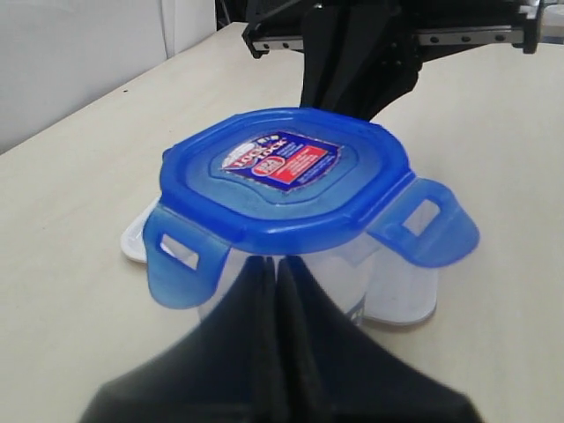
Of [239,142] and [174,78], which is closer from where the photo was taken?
[239,142]

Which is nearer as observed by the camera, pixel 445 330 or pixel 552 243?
pixel 445 330

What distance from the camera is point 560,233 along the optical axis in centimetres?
37.4

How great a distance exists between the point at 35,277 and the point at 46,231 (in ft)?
0.193

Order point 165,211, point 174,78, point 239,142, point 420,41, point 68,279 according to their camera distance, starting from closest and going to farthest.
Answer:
point 165,211 < point 239,142 < point 420,41 < point 68,279 < point 174,78

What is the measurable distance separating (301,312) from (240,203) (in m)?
0.061

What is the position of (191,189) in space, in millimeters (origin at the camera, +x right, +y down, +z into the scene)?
(-31, -1, 150)

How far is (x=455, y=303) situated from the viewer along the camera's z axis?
1.036 feet

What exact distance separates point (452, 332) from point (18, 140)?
21.17 inches

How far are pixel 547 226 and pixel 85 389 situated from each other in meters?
0.382

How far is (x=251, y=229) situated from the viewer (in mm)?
130

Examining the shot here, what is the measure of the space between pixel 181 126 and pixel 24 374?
0.352 meters

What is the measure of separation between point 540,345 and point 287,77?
0.536m

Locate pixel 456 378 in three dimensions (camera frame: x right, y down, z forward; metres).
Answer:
(0.108, 0.115, 0.269)

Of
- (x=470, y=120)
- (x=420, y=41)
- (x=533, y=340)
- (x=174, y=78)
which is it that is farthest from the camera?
(x=174, y=78)

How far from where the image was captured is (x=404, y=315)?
0.303 meters

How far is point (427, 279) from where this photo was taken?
0.328 metres

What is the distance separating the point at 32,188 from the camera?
1.508 feet

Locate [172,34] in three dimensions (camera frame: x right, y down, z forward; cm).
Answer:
(-20.3, -29.5, 82.1)

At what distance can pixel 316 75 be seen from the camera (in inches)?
8.86

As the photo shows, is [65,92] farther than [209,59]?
No

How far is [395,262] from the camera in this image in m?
0.346

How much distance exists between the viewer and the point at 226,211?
0.454ft
